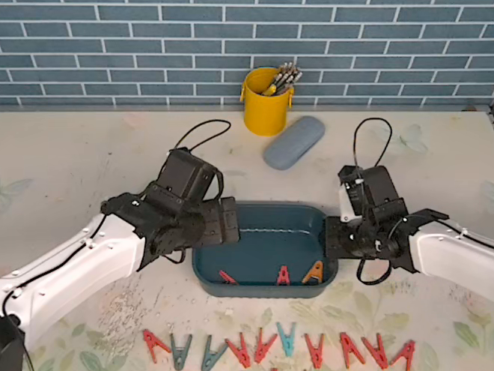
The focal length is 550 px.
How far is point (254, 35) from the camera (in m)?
1.119
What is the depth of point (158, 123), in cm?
121.0
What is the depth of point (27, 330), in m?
0.470
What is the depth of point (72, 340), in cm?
89.7
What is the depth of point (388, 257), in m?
0.698
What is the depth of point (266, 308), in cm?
93.5
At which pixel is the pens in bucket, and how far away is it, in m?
(288, 75), 1.059 m
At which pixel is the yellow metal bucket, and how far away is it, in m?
(266, 109), 1.142 m
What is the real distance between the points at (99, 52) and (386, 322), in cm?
76.4
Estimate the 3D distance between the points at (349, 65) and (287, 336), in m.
0.591
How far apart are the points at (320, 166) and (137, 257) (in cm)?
62.1
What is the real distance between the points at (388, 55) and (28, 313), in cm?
93.0
